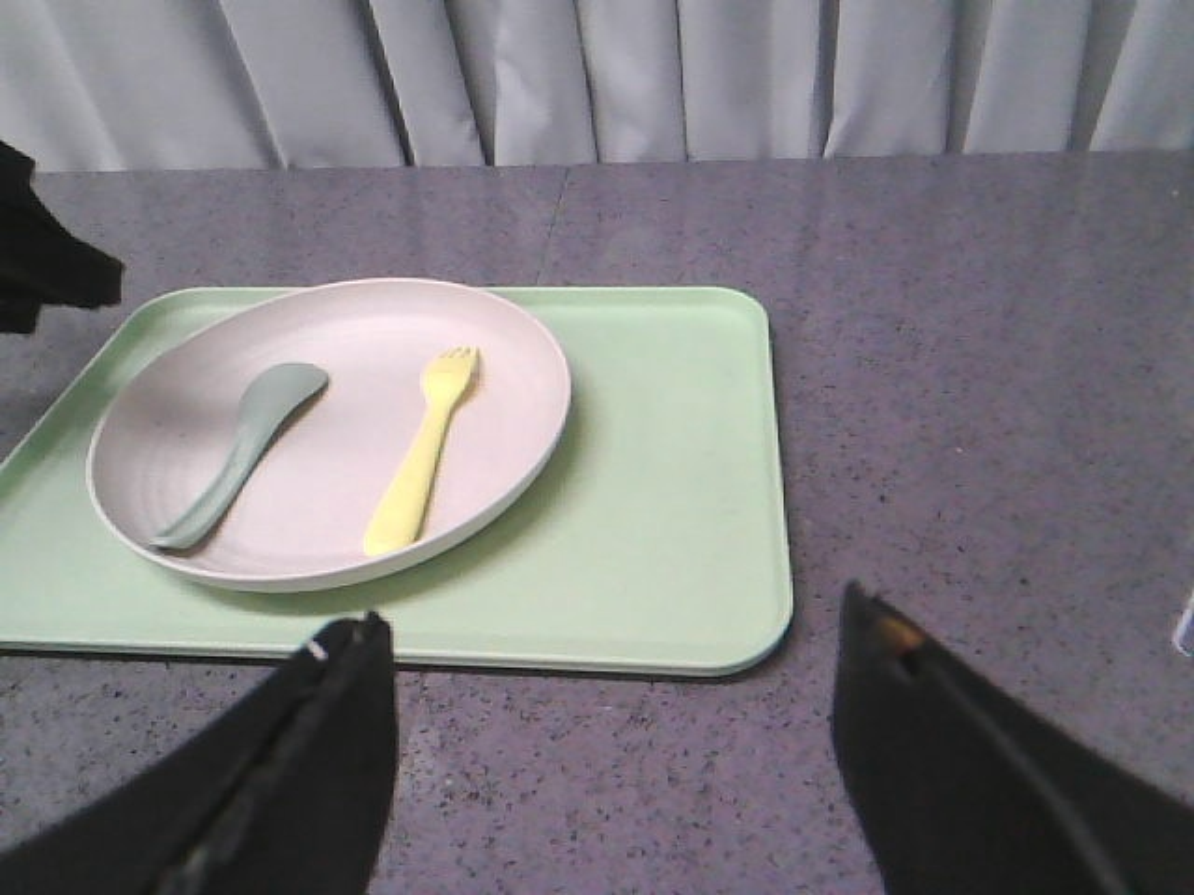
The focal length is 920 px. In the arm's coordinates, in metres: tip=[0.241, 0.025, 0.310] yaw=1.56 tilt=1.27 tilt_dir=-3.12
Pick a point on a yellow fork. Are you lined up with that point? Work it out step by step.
Yellow fork: pixel (424, 455)
Where the gripper would land if lowered vertically: below the picture
Error right in the picture ≈ -0.105 m
Error up in the picture ≈ 0.271 m
Picture right, in the arm's axes = (cos(yaw), sin(yaw)) = (cos(1.56), sin(1.56)) = (0.011, 1.000)
Picture up, in the arm's axes = (-sin(yaw), cos(yaw)) = (-1.000, 0.011)
Move = error right × picture right + error up × picture up = -0.105 × (0.011, 1.000) + 0.271 × (-1.000, 0.011) = (-0.272, -0.102) m
New position = tip + move = (0.241, 0.025) + (-0.272, -0.102) = (-0.031, -0.077) m
Length of the move = √((-0.272)² + (-0.102)²) = 0.290 m
Lined up (within 0.02 m)? 0.290 ≥ 0.02, so no
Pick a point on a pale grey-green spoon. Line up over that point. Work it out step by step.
Pale grey-green spoon: pixel (232, 455)
Where the gripper would land if lowered vertically: below the picture
Error right in the picture ≈ -0.196 m
Error up in the picture ≈ 0.270 m
Picture right, in the arm's axes = (cos(yaw), sin(yaw)) = (cos(1.56), sin(1.56)) = (0.011, 1.000)
Picture up, in the arm's axes = (-sin(yaw), cos(yaw)) = (-1.000, 0.011)
Move = error right × picture right + error up × picture up = -0.196 × (0.011, 1.000) + 0.270 × (-1.000, 0.011) = (-0.272, -0.193) m
New position = tip + move = (0.241, 0.025) + (-0.272, -0.193) = (-0.031, -0.168) m
Length of the move = √((-0.272)² + (-0.193)²) = 0.334 m
Lined up to begin with (within 0.02 m)? 0.334 ≥ 0.02, so no
